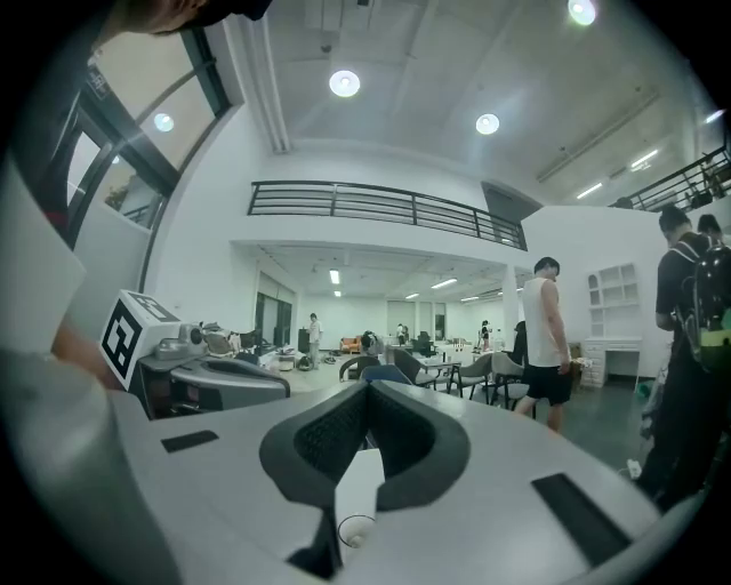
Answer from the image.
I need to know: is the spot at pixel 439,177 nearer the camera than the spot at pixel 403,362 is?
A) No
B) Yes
A
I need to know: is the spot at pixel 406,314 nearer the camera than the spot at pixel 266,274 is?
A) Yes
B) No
B
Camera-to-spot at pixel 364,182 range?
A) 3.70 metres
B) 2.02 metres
A
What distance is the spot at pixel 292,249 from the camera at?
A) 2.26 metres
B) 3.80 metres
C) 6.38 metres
B
